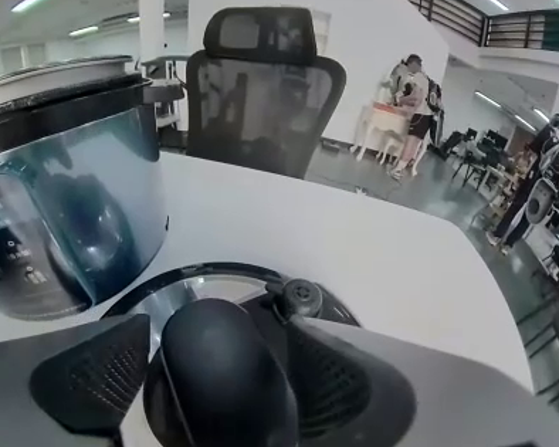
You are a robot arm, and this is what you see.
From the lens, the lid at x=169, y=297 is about 0.154 metres away.
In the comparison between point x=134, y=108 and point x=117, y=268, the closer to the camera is point x=134, y=108.
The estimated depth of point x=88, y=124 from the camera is 0.082 metres.
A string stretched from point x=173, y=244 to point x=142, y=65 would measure 2.635 metres.
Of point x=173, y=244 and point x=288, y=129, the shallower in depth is point x=173, y=244.
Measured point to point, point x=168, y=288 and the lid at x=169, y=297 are 0.008 metres apart.
